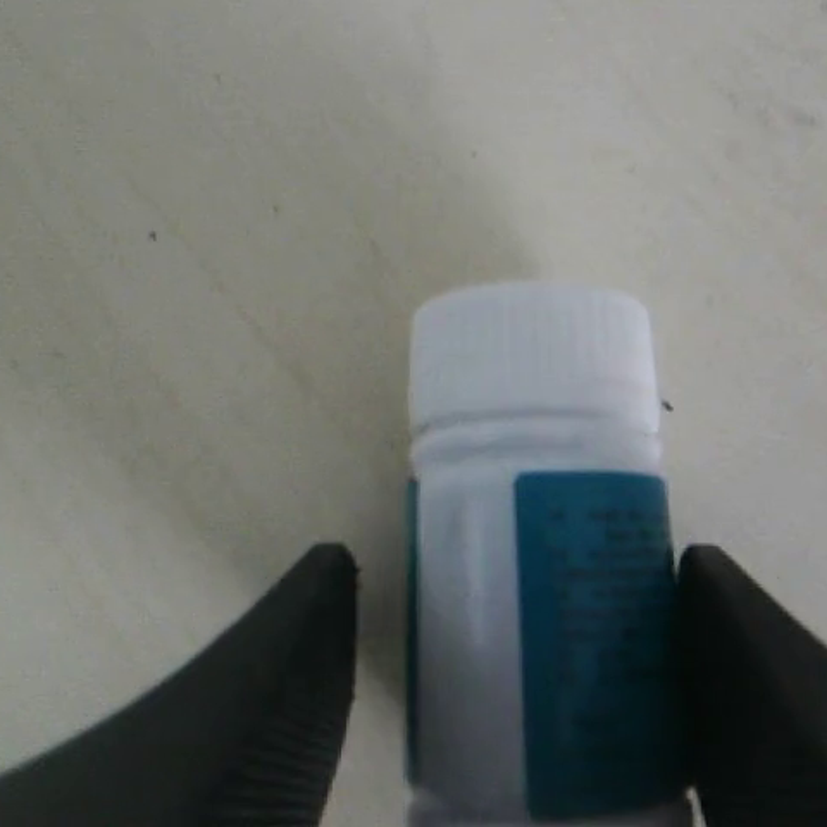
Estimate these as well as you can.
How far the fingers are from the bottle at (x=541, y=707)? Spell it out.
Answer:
three centimetres
